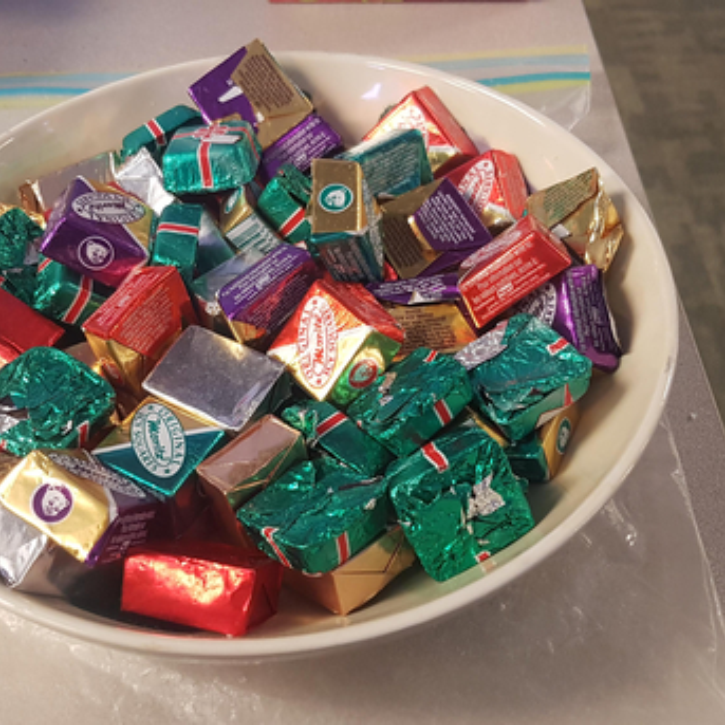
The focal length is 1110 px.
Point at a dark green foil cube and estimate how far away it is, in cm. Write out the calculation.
Position in the image: (459, 502)
Opposite edges: (447, 434), (470, 567)
Apparent size = sqrt((470 - 447)^2 + (567 - 434)^2) = 135 px
Physical size: about 2.8 cm
Distance from the camera = focal length * physical size / apparent size = 1110 * 2.8 / 135 = 23.0 cm
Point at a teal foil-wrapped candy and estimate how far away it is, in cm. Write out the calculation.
Position in the image: (318, 516)
Opposite edges: (246, 527), (389, 502)
Apparent size = sqrt((389 - 246)^2 + (527 - 502)^2) = 145 px
Physical size: about 3.1 cm
Distance from the camera = focal length * physical size / apparent size = 1110 * 3.1 / 145 = 23.7 cm
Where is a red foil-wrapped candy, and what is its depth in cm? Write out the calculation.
Position in the image: (201, 584)
Opposite edges: (123, 578), (277, 592)
Apparent size = sqrt((277 - 123)^2 + (592 - 578)^2) = 155 px
Physical size: about 3.2 cm
Distance from the camera = focal length * physical size / apparent size = 1110 * 3.2 / 155 = 22.9 cm
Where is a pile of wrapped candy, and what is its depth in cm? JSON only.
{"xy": [263, 358], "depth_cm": 26.3}
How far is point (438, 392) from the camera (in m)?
0.246
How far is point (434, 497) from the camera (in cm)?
23.3
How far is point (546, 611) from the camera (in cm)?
27.0
